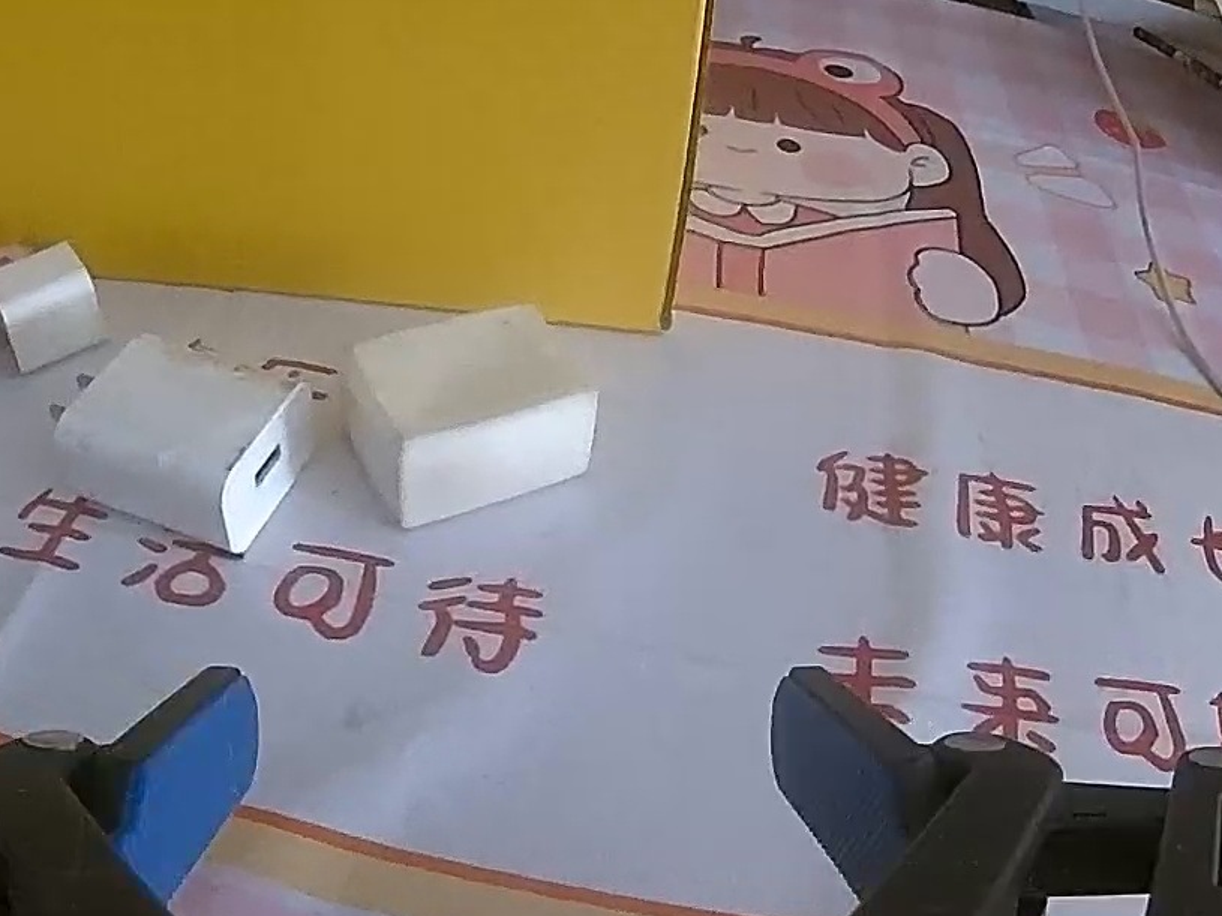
The white block at (473, 411) is smaller than the yellow cardboard box at (306, 98) in real life: true or false? true
Claim one: the yellow cardboard box at (306, 98) is longer than the white block at (473, 411). Claim two: the yellow cardboard box at (306, 98) is shorter than the white block at (473, 411). Which one can be rejected, claim two or claim one? claim two
On which side should I place a label so it sits over the yellow cardboard box at (306, 98), right or left? left
Pushed sideways the short way to the frame's border, which border does the yellow cardboard box at (306, 98) hit, right or left? left
